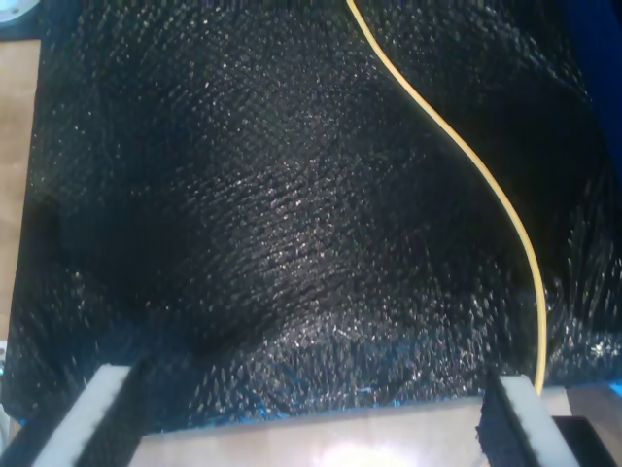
From the viewpoint of this photo, the surface at (445, 307) is 463 mm away.
Along the camera's viewing axis, the surface at (478, 269) is 478 mm out.
Looking at the surface at (251, 105) and the surface at (385, 414), what sits nearer the lens is the surface at (385, 414).
The z-distance from the camera to the surface at (251, 108) is 537 mm.
Along the camera's viewing axis, the surface at (241, 349) is 455 mm out.
In the real scene, the surface at (478, 269) and the surface at (445, 307) are separated by 44 mm, point to point.
In this image, the depth of the surface at (251, 418) is roughly 441 mm.
